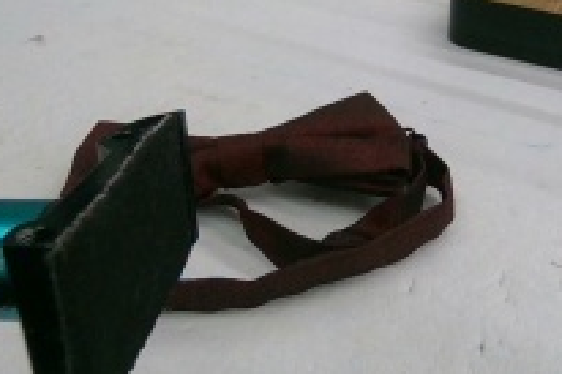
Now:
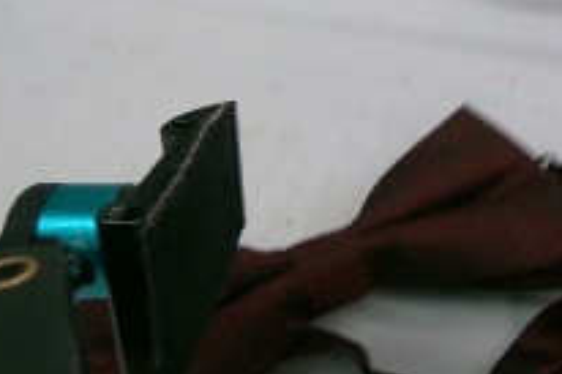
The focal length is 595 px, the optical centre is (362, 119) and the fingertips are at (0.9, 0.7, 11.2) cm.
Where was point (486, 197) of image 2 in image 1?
[355, 137]
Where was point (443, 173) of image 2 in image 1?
[332, 120]
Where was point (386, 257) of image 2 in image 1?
[275, 152]
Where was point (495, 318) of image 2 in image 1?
[343, 214]
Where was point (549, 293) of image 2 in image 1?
[378, 199]
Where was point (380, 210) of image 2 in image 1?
[283, 130]
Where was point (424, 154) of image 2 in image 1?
[325, 110]
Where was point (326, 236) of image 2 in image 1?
[242, 135]
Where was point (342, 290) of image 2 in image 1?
[243, 167]
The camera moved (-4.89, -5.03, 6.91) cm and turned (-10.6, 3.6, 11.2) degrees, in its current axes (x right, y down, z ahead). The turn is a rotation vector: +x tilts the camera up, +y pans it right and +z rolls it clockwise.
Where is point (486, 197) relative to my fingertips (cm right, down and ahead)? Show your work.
Match in image 1: (355, 137)
Lens distortion: small
Without the rotation = (355, 137) rotated by (10.6, -3.6, -11.2) degrees = (310, 31)
Parallax in x = 310 − 486 = -176 px
Pixels from centre = 310 − 362 = -52 px
Depth = (focal length × move right − pixels from centre × move ahead) / parallax = (595 × (-4.89) − (-52) × 6.91) / (-176) = (-2909.55 − (-359.32)) / (-176) = -2550.23 / (-176) = 14.5 cm
Right of the camera = (x − centre x) × depth / focal length = (486 − 362) × 14.5 / 595 = 3.0 cm
Down from the camera = (y − centre y) × depth / focal length = (197 − 119) × 14.5 / 595 = 1.9 cm
From the fingertips = (right, down, depth) − fingertips = (3.0, 1.9, 14.5) − (0.9, 0.7, 11.2) = (2.1, 1.2, 3.3) cm
If I closed now, would that point be between the fingertips? no
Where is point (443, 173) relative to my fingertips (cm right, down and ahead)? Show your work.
Match in image 1: (332, 120)
Lens distortion: small
Without the rotation = (332, 120) rotated by (10.6, -3.6, -11.2) degrees = (284, 19)
Parallax in x = 284 − 443 = -159 px
Pixels from centre = 284 − 362 = -78 px
Depth = (focal length × move right − pixels from centre × move ahead) / parallax = (595 × (-4.89) − (-78) × 6.91) / (-159) = (-2909.55 − (-538.98)) / (-159) = -2370.57 / (-159) = 14.9 cm
Right of the camera = (x − centre x) × depth / focal length = (443 − 362) × 14.9 / 595 = 2.0 cm
Down from the camera = (y − centre y) × depth / focal length = (173 − 119) × 14.9 / 595 = 1.4 cm
From the fingertips = (right, down, depth) − fingertips = (2.0, 1.4, 14.9) − (0.9, 0.7, 11.2) = (1.1, 0.7, 3.7) cm
If I closed now, would that point be between the fingertips? no
